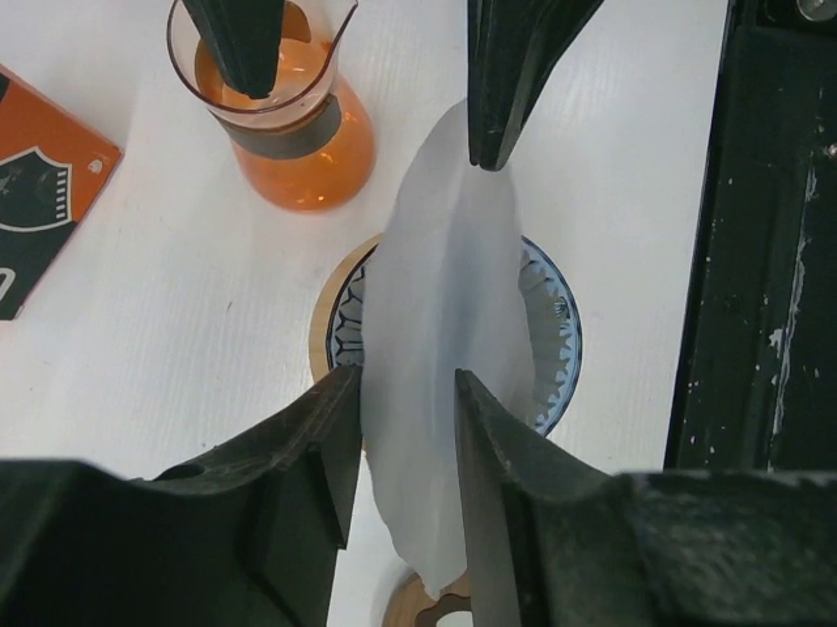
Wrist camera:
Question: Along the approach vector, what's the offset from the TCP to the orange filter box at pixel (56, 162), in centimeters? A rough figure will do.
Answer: 17

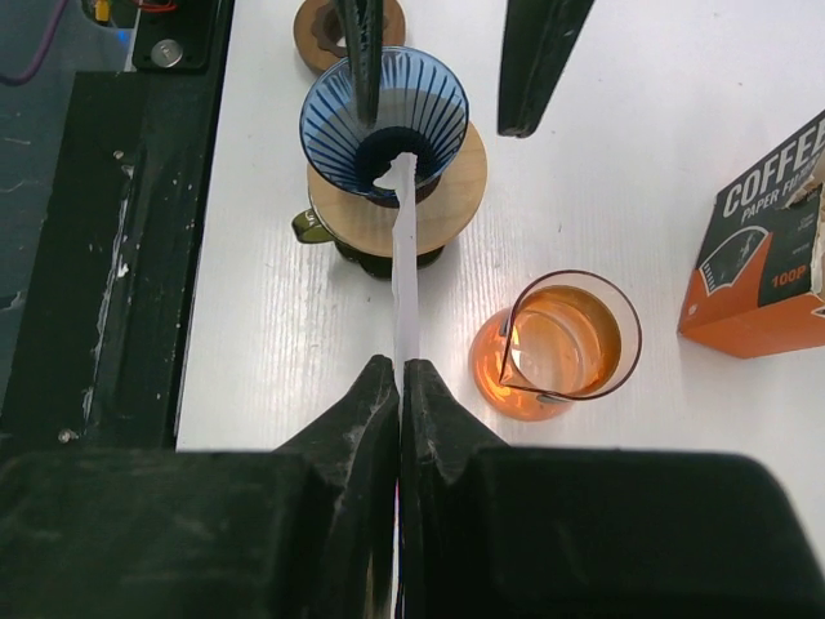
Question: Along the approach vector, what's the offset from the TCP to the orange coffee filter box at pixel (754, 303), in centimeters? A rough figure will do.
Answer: 12

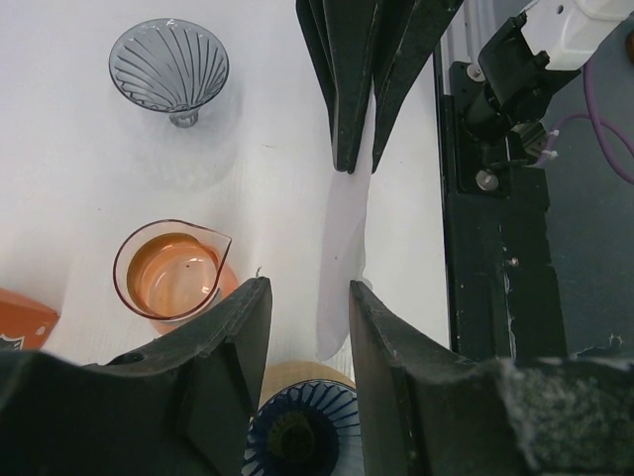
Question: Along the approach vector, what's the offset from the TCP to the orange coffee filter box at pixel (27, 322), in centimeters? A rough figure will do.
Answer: 6

